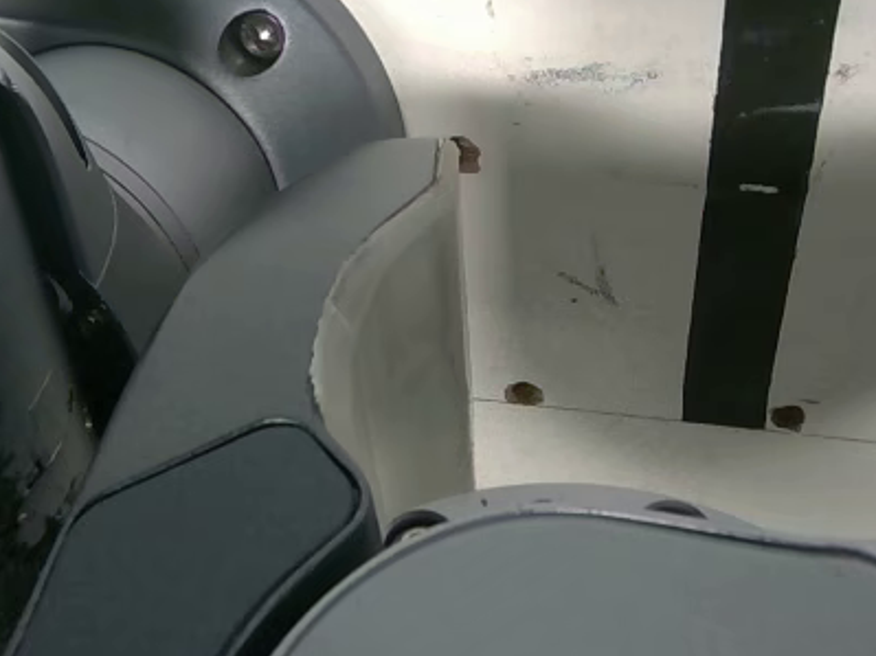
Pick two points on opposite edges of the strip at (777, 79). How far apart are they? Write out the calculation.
Real span ≈ 2.0 cm
Edges: (718, 69), (824, 88)
Apparent span = sqrt((824 - 718)^2 + (88 - 69)^2) = 108 px
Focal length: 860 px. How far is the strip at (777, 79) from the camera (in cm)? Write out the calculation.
Distance from the camera = focal length * real span / apparent span = 860 * 2.0 / 108 = 15.9 cm
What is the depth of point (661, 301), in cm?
19.7
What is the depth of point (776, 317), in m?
0.193
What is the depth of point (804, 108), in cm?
16.5
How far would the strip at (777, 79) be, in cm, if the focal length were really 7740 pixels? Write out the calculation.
Distance from the camera = focal length * real span / apparent span = 7740 * 2.0 / 108 = 143.3 cm
